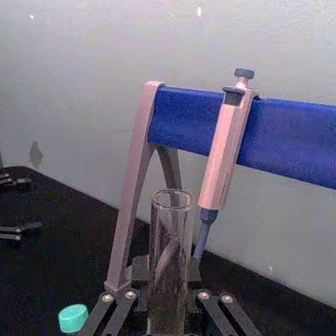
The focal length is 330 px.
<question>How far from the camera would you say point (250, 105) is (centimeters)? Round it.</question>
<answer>31 centimeters or so.</answer>
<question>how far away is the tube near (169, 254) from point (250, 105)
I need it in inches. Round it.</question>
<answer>It's about 9 inches.</answer>
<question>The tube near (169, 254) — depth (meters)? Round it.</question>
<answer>Looks like 0.13 meters.</answer>
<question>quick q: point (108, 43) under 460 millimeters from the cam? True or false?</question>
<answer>False</answer>
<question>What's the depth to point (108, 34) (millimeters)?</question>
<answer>About 569 millimeters.</answer>
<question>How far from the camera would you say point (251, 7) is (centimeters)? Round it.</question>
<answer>Its depth is about 41 centimeters.</answer>
